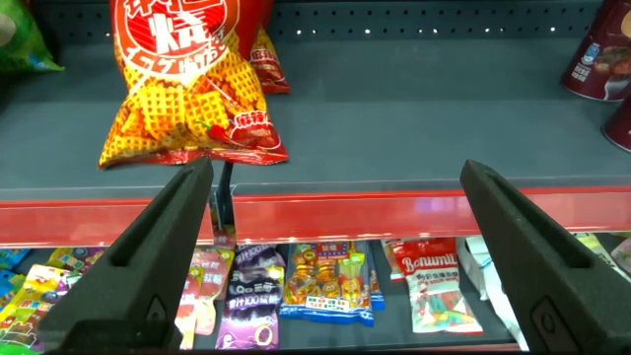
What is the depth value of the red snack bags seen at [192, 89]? The distance between the lens and the red snack bags seen at [192, 89] is 23.9 cm.
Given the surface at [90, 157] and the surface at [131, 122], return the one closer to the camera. Of the surface at [131, 122] and the surface at [90, 157], the one nearer the lens is the surface at [131, 122].
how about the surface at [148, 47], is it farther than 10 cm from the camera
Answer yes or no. Yes.
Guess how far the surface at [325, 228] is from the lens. Looking through the camera, the surface at [325, 228] is about 26.1 cm away.
